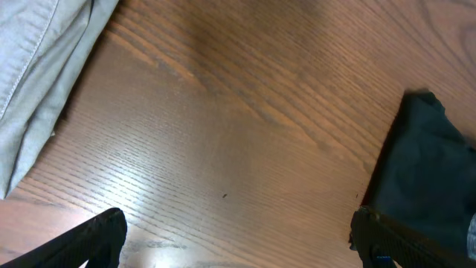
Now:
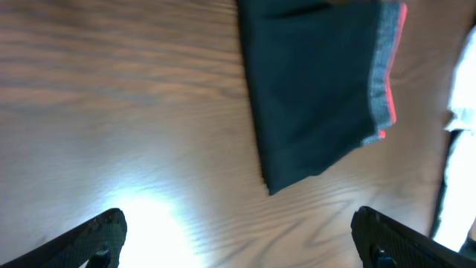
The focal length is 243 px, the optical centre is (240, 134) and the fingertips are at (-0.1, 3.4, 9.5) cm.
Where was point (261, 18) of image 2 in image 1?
[417, 127]
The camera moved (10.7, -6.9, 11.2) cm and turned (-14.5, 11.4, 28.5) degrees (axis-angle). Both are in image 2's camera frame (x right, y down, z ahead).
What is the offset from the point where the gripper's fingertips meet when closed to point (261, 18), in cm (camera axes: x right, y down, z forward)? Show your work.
Same point in image 1: (417, 127)
Lens distortion: small
Without the rotation = (417, 127) rotated by (14.5, -11.4, -28.5) degrees = (326, -1)
Parallax in x = 326 − 261 = 65 px
Pixels from centre = 326 − 240 = 86 px
Depth = (focal length × move right − pixels from centre × move ahead) ÷ parallax = (243 × 10.7 − 86 × 11.2) ÷ 65 = (2600.1 − 963.2) ÷ 65 = 1636.9 ÷ 65 = 25.2 cm
Right of the camera = (x − centre x) × depth ÷ focal length = (261 − 240) × 25.2 ÷ 243 = 2.2 cm
Down from the camera = (y − centre y) × depth ÷ focal length = (18 − 134) × 25.2 ÷ 243 = -12.0 cm
From the fingertips = (right, down, depth) − fingertips = (2.2, -12.0, 25.2) − (-0.1, 3.4, 9.5) = (2.3, -15.4, 15.7) cm
Is that point where the fingertips would close? no
